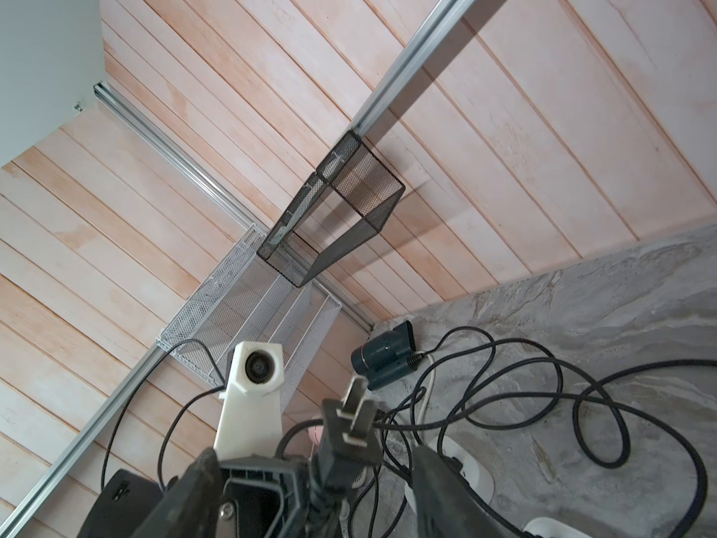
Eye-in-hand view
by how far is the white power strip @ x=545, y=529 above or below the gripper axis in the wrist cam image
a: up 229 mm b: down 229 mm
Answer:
b
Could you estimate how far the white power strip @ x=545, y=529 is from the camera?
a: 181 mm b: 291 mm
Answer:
b
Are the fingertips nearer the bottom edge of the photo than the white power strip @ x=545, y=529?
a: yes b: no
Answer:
b
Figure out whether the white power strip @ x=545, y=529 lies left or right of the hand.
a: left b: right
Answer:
b
